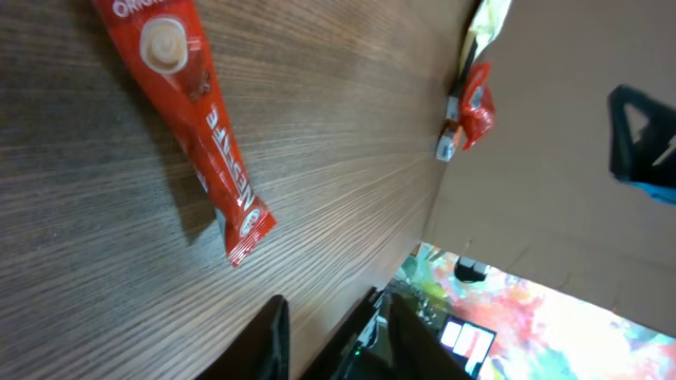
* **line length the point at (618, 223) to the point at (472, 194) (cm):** 29.5
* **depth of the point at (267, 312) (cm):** 8.1
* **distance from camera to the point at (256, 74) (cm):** 15.8
